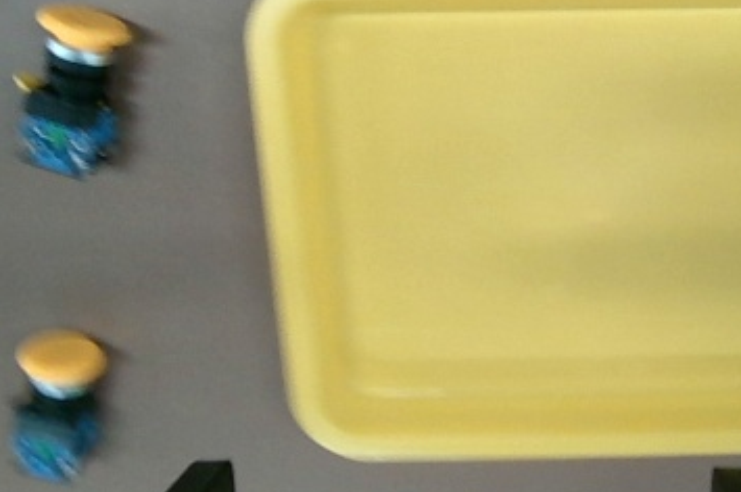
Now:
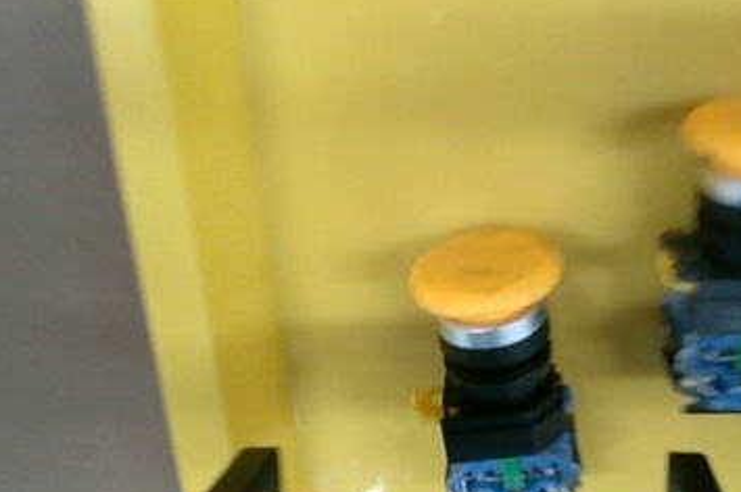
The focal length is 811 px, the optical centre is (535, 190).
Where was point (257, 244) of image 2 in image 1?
[327, 199]
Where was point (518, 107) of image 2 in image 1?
[456, 130]
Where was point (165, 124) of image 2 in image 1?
[289, 137]
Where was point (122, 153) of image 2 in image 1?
[269, 150]
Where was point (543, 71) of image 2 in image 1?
[468, 113]
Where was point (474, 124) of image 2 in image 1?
[435, 138]
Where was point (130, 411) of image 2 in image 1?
[258, 289]
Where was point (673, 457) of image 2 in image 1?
on the gripper
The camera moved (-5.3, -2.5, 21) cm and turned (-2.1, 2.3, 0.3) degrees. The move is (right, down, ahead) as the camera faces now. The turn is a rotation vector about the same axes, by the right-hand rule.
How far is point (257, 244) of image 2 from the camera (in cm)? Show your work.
Same point in image 1: (327, 199)
Lens distortion: small
Without the rotation = (327, 199) rotated by (2.1, -2.3, -0.3) degrees = (292, 170)
Shift in y = 170 - 244 = -74 px
Pixels from centre = 170 - 190 = -20 px
Depth = (focal length × move down - pixels from centre × move ahead) / shift = (811 × (-2.5) - (-20) × 21) / (-74) = (-2027.5 - (-420)) / (-74) = -1607.5 / (-74) = 21.7 cm
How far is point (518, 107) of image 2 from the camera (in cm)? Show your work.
Same point in image 1: (456, 130)
Lens distortion: small
Without the rotation = (456, 130) rotated by (2.1, -2.3, -0.3) degrees = (422, 100)
Shift in x = 422 - 518 = -96 px
Pixels from centre = 422 - 535 = -113 px
Depth = (focal length × move right - pixels from centre × move ahead) / shift = (811 × (-5.3) - (-113) × 21) / (-96) = (-4298.3 - (-2373)) / (-96) = -1925.3 / (-96) = 20.1 cm
